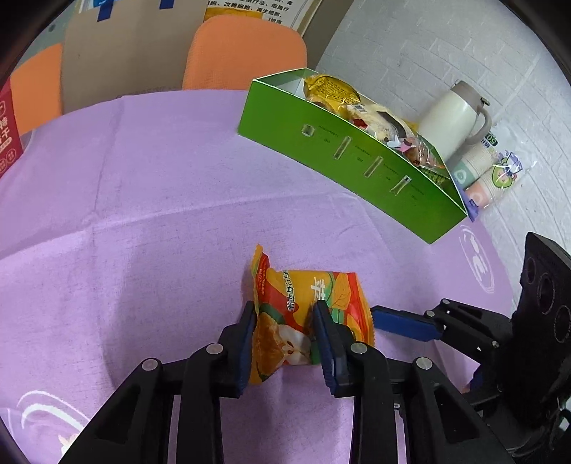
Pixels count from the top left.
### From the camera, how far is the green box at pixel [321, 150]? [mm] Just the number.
206

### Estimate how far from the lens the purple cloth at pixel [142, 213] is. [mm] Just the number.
134

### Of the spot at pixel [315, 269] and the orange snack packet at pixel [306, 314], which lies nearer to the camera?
orange snack packet at pixel [306, 314]

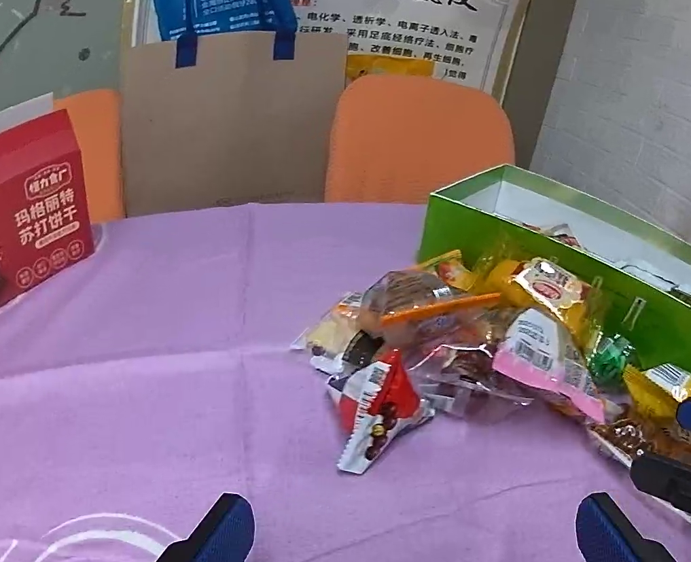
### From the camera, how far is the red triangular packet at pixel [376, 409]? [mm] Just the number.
177

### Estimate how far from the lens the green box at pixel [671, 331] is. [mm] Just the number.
241

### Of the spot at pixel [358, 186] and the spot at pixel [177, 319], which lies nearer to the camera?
spot at pixel [177, 319]

